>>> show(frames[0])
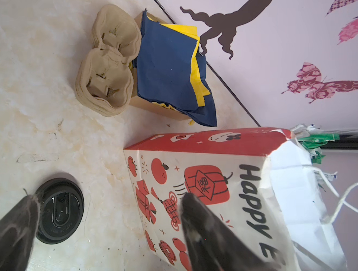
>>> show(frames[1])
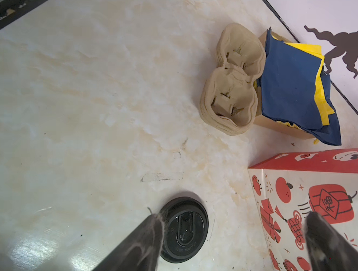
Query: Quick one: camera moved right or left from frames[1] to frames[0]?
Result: right
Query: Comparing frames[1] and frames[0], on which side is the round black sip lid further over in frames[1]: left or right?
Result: right
